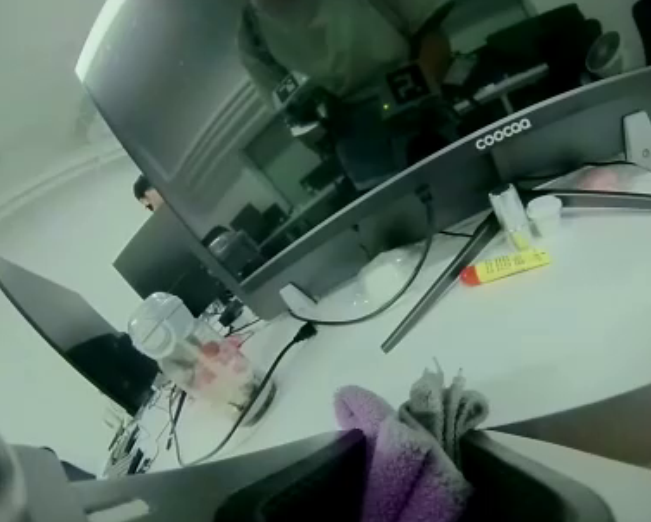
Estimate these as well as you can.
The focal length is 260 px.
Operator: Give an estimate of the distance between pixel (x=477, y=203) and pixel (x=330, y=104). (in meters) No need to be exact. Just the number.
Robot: 0.21
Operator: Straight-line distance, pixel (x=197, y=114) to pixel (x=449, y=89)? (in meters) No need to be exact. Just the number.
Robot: 0.21
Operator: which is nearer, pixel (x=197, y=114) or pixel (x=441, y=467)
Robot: pixel (x=441, y=467)
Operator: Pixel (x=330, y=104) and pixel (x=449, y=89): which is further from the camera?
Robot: pixel (x=330, y=104)
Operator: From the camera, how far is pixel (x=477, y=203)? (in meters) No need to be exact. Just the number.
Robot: 0.28
